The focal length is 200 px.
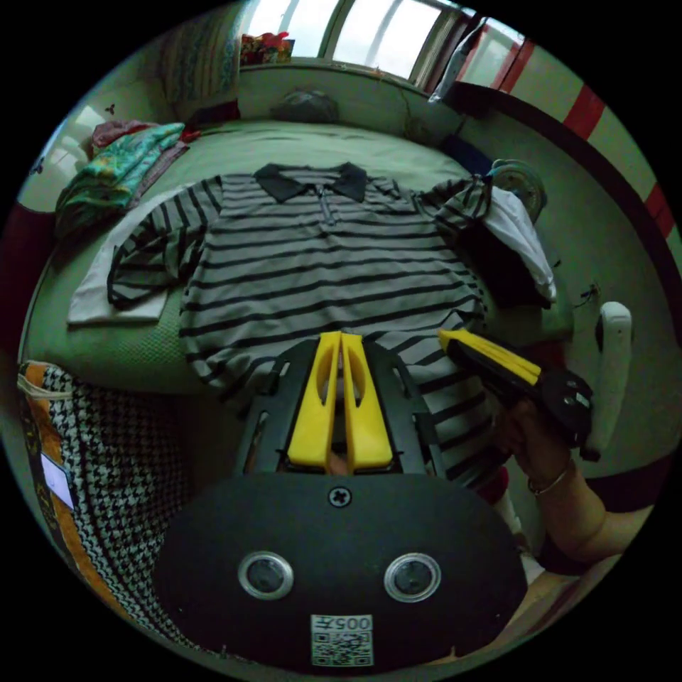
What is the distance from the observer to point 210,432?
50.7 cm

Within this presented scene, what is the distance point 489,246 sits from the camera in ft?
1.04

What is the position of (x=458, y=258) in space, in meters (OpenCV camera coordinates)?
(0.255, -0.196, 0.373)

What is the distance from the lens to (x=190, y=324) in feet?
0.72

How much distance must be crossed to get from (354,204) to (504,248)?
0.32 m

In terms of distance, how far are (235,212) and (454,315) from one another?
1.411 ft

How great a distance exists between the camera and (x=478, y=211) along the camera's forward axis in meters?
0.30

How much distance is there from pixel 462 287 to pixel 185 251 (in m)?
0.49

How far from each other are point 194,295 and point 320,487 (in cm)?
29.2

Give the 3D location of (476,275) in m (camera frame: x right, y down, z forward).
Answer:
(0.290, -0.155, 0.363)

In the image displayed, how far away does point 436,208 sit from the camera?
0.39 m

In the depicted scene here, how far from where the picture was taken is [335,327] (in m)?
0.27

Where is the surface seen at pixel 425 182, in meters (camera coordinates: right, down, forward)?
(0.279, -0.563, 0.509)

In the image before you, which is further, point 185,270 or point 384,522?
point 185,270

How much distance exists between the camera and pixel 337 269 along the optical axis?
0.978 ft

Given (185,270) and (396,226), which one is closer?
(185,270)

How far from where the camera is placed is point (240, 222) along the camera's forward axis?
0.929 ft

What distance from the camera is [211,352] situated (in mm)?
233

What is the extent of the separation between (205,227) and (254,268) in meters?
0.12

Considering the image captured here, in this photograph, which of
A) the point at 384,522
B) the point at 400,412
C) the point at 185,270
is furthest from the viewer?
the point at 185,270

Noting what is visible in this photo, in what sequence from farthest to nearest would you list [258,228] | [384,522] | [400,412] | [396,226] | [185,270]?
[396,226] → [258,228] → [185,270] → [400,412] → [384,522]

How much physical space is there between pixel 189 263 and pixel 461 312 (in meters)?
0.45

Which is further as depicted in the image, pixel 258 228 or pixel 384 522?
pixel 258 228
